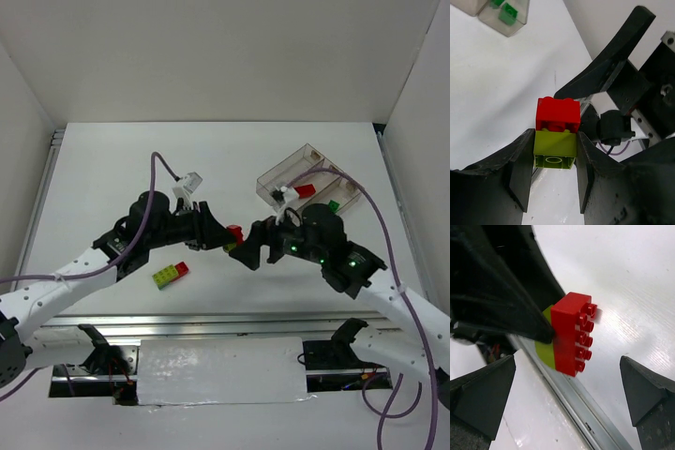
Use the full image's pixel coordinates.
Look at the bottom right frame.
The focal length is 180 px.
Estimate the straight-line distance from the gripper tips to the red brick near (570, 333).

28 mm.

